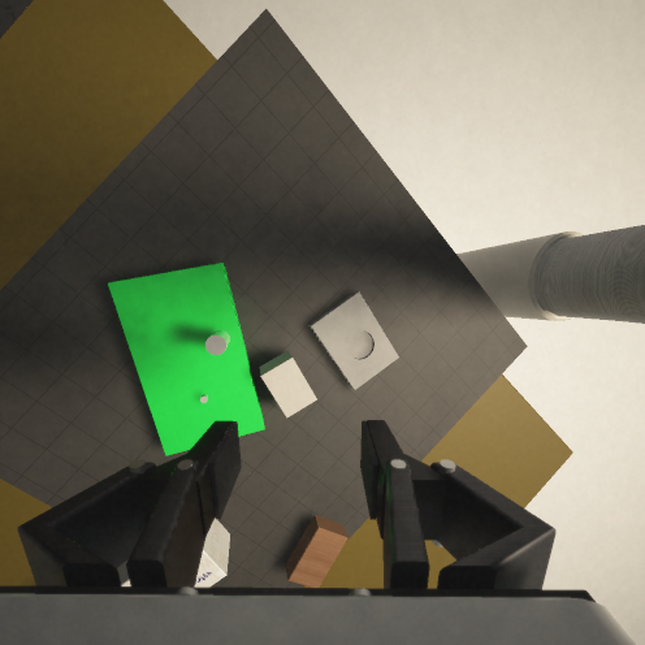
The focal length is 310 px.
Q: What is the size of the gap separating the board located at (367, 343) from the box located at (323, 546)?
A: 142 mm
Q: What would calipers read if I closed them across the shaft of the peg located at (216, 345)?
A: 15 mm
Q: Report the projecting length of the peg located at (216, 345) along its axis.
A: 36 mm
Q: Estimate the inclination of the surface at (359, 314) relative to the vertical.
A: 90 deg
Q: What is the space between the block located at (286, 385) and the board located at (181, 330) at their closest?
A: 8 mm
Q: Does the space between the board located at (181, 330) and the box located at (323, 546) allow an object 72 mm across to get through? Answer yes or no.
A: Yes
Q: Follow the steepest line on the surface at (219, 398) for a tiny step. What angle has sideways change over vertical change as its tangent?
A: 90 deg
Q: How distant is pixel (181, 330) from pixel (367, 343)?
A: 165 mm
